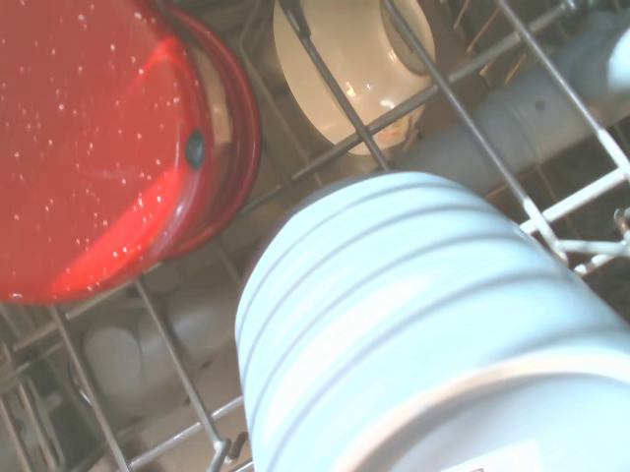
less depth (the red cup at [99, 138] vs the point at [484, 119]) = red cup at [99, 138]
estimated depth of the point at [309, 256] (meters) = 0.12
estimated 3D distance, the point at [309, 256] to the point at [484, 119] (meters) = 0.12
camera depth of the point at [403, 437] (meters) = 0.08
